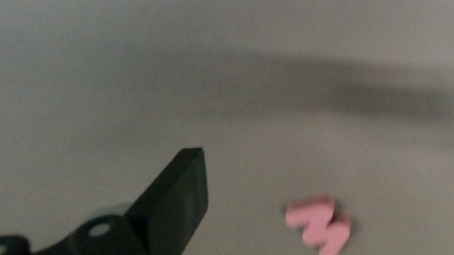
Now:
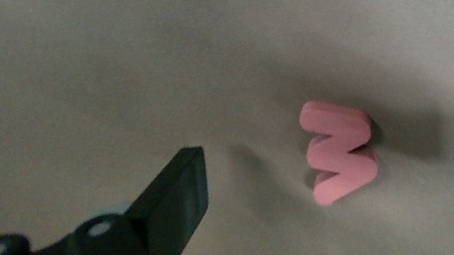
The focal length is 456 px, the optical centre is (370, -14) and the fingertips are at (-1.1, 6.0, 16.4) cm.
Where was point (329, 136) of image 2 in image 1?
[311, 222]
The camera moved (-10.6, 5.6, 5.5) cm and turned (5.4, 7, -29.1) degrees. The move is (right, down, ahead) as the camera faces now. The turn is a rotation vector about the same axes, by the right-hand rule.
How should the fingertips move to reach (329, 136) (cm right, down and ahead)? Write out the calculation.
In image 1: (311, 222)
Lens distortion: small
With the camera's turn undone = (311, 222) rotated by (-5.4, -7, 29.1) degrees = (121, 209)
Parallax in x = 121 − 329 = -208 px
Pixels from centre = 121 − 370 = -249 px
Depth = (focal length × move right − pixels from centre × move ahead) / parallax = (456 × (-10.6) − (-249) × 5.5) / (-208) = (-4833.6 − (-1369.5)) / (-208) = -3464.1 / (-208) = 16.7 cm
Right of the camera = (x − centre x) × depth / focal length = (329 − 370) × 16.7 / 456 = -1.5 cm
Down from the camera = (y − centre y) × depth / focal length = (136 − (-14)) × 16.7 / 456 = 5.5 cm
Offset = (right, down, depth) − fingertips = (-1.5, 5.5, 16.7) − (-1.1, 6.0, 16.4) = (-0.4, -0.5, 0.3) cm
Would closing now pinch that exact spot? yes
